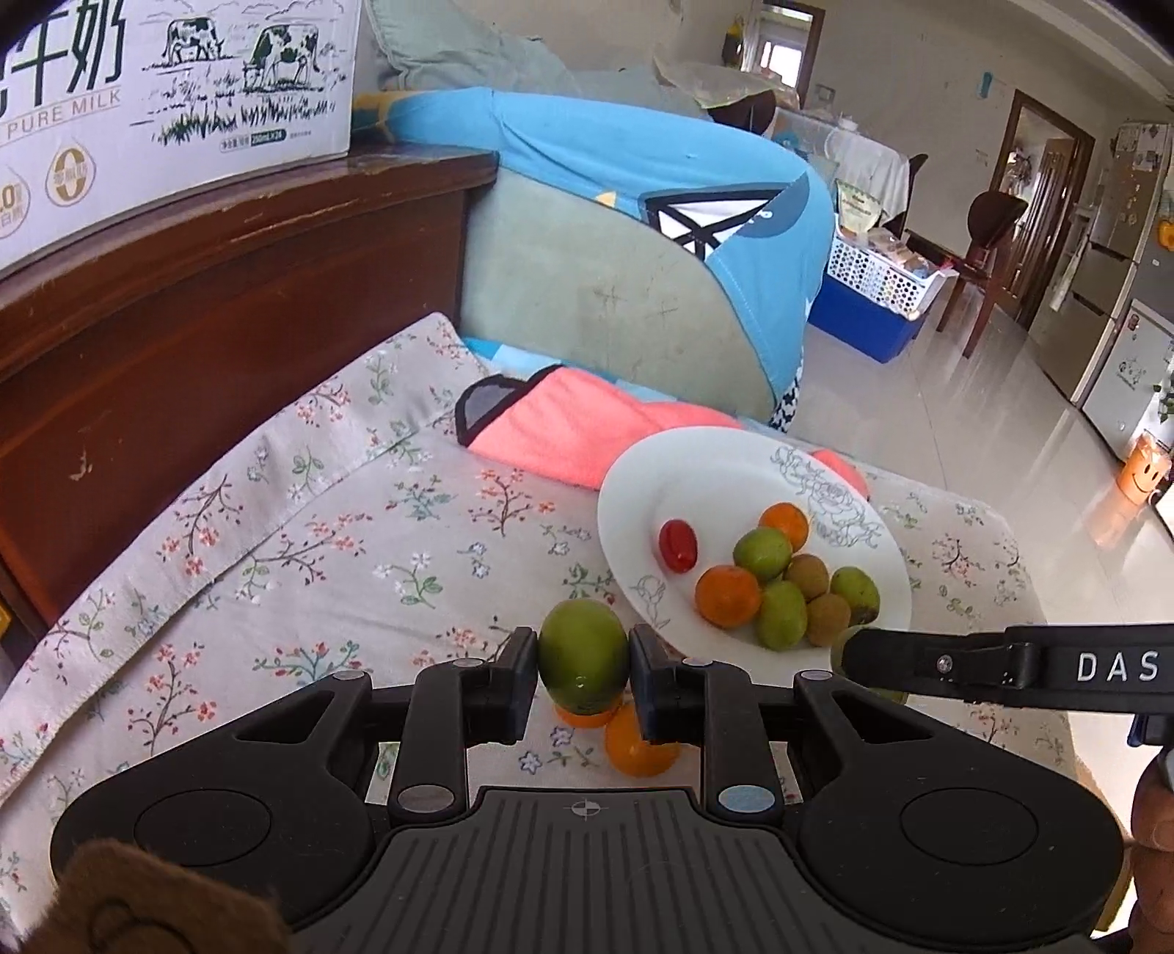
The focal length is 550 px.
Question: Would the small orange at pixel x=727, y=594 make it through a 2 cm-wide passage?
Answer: no

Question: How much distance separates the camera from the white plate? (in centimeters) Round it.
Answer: 35 cm

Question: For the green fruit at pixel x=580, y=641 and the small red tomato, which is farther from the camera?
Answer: the small red tomato

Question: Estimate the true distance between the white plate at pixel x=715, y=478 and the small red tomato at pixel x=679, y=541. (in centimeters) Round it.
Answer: 8 cm

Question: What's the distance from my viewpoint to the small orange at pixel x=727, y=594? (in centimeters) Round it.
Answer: 26 cm

